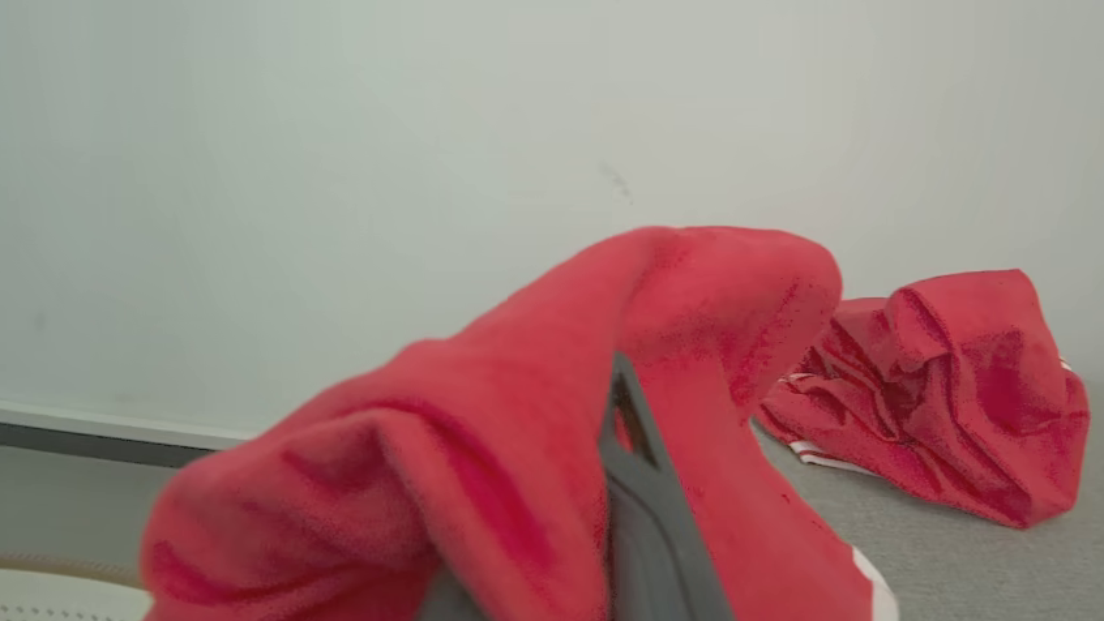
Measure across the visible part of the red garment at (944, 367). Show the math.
Actual size ≈ 12.5 cm
Edge pixels: (905, 491), (975, 272)
Apparent size = √((975 − 905)² + (491 − 272)²) = 230 px
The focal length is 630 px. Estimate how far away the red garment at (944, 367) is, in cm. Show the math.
Distance from the camera = focal length × actual size / apparent size = 630 × 12.5 / 230 = 34.2 cm
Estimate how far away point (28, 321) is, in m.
0.71
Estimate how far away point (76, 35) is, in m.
0.56
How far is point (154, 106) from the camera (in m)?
0.59
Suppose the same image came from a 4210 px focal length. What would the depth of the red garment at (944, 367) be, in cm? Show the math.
Distance from the camera = focal length × actual size / apparent size = 4210 × 12.5 / 230 = 228.8 cm
